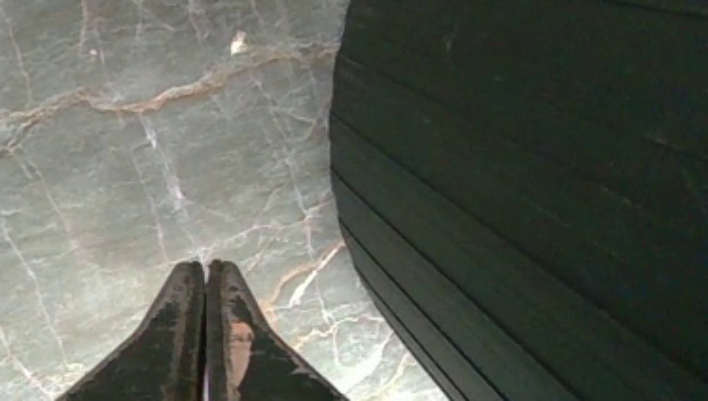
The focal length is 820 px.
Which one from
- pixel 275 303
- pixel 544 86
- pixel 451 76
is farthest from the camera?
pixel 275 303

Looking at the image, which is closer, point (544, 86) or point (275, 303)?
point (544, 86)

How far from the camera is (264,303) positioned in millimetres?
199

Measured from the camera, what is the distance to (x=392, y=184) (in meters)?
0.162

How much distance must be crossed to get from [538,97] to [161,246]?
9.3cm

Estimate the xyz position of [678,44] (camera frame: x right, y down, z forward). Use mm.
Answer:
(38, -19, 106)

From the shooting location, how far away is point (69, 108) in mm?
160

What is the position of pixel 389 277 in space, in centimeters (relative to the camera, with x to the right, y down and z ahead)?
(0.6, 1.6, 17.5)

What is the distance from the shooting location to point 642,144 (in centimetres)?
10.8

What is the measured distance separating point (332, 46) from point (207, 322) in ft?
0.293

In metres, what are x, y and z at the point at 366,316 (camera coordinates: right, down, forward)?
(0.002, 0.030, 0.216)

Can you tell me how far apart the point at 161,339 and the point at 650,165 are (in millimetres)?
64

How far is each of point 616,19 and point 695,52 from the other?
14 millimetres

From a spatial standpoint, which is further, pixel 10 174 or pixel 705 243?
pixel 10 174

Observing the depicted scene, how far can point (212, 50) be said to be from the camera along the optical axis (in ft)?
0.559

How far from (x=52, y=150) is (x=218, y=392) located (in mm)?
93

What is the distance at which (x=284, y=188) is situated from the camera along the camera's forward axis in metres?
0.191

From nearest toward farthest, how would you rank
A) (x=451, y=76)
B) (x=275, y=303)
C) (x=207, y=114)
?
(x=451, y=76), (x=207, y=114), (x=275, y=303)

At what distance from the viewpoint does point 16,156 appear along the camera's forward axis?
0.520 ft

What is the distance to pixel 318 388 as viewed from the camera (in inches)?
3.56

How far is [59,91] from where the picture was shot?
158 millimetres

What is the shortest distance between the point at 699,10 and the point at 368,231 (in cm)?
9.0

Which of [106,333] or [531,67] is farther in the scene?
[106,333]
